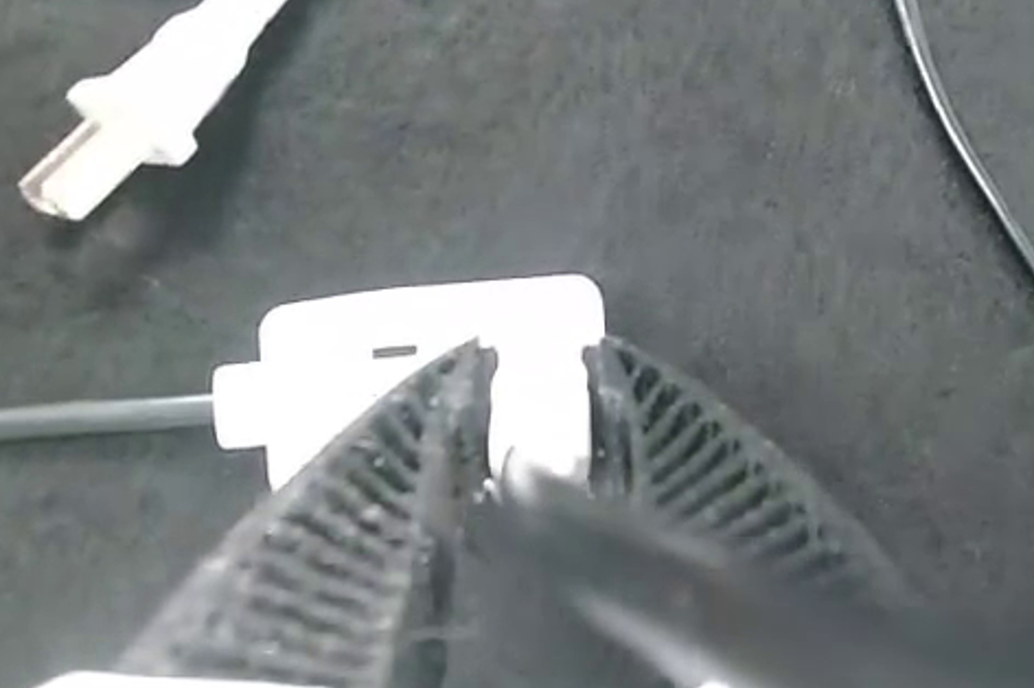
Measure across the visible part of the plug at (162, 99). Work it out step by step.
Real size ≈ 4.4 cm
Endpoints: (26, 199), (270, 21)
Size in the image = √((270 - 26)² + (199 - 21)²) = 302 px
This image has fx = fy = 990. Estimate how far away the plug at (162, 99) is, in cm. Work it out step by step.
Depth = focal length × real size / size in the image = 990 × 4.4 / 302 = 14.4 cm
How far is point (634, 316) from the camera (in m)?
0.17
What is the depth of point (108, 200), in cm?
15.5
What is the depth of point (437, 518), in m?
0.10
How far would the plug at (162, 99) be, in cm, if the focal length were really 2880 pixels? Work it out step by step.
Depth = focal length × real size / size in the image = 2880 × 4.4 / 302 = 42.0 cm
